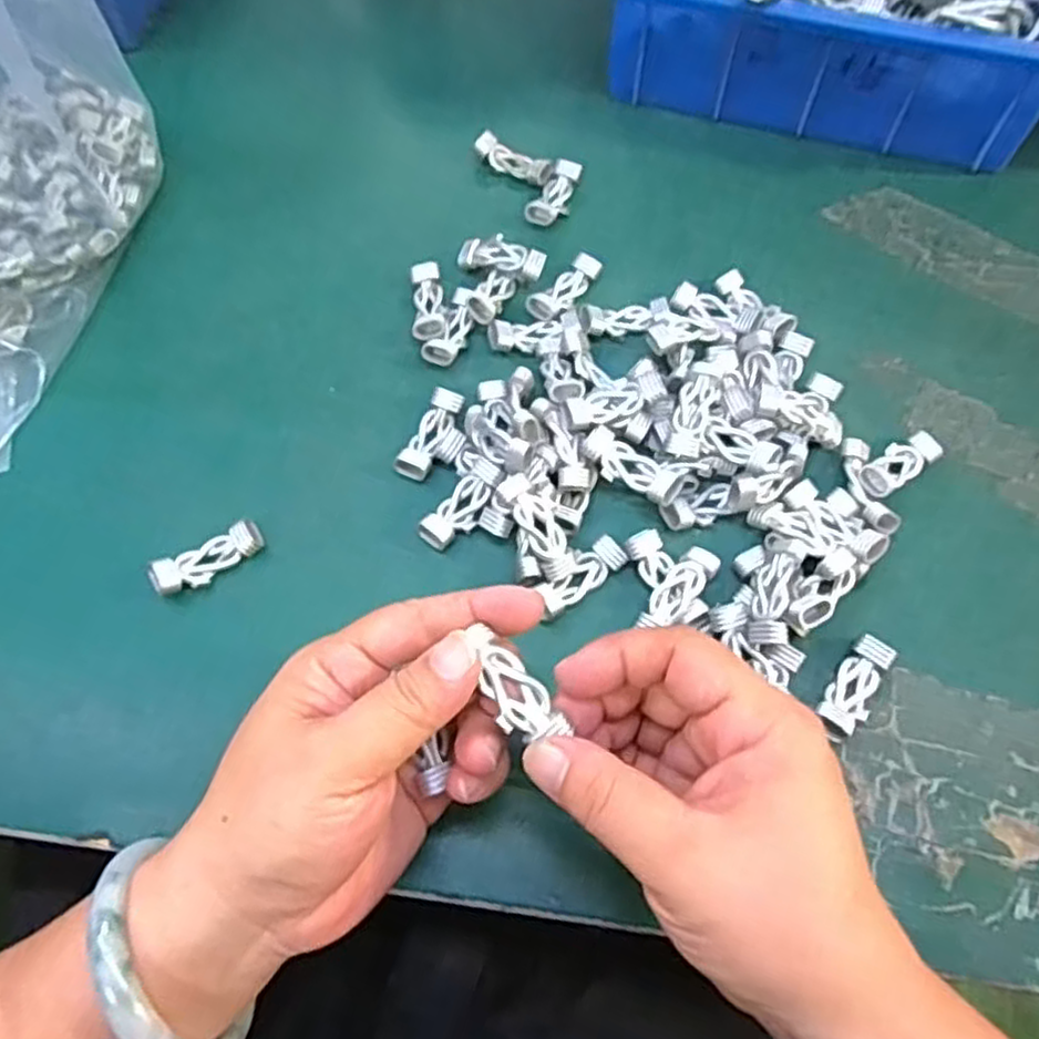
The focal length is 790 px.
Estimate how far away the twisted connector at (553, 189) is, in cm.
42.0
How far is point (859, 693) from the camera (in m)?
0.297
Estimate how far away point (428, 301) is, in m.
0.379
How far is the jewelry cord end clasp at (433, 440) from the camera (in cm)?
35.2
